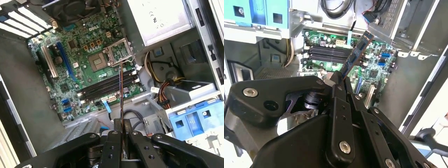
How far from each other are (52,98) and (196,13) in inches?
14.27

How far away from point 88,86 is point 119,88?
81 millimetres

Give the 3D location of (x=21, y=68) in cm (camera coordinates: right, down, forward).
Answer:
(-21.1, -4.1, 31.7)

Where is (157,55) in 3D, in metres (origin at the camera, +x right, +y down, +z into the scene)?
(0.118, -0.080, 0.362)

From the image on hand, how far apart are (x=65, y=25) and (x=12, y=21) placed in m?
0.10

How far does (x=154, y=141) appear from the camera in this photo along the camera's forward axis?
106 mm

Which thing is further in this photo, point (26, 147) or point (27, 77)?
point (27, 77)

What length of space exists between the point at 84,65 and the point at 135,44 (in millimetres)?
154

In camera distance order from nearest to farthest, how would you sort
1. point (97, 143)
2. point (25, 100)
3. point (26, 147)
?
point (97, 143) < point (26, 147) < point (25, 100)

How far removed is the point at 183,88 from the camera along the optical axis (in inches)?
9.89

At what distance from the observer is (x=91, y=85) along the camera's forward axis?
365 mm

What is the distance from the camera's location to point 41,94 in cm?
35.3

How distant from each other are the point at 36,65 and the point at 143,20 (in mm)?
308

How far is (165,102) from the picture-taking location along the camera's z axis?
340 millimetres

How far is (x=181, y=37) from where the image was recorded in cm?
27.1

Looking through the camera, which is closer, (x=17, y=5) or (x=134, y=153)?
(x=134, y=153)

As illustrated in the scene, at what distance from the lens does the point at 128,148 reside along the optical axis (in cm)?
11.3

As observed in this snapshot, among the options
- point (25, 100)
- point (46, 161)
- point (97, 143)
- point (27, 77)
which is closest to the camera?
point (46, 161)

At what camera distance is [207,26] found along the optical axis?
198mm

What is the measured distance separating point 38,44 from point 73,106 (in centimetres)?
19.3

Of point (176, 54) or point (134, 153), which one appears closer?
point (134, 153)

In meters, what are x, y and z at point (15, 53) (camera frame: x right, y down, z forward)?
(-0.225, -0.074, 0.318)

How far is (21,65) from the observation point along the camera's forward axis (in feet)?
1.06
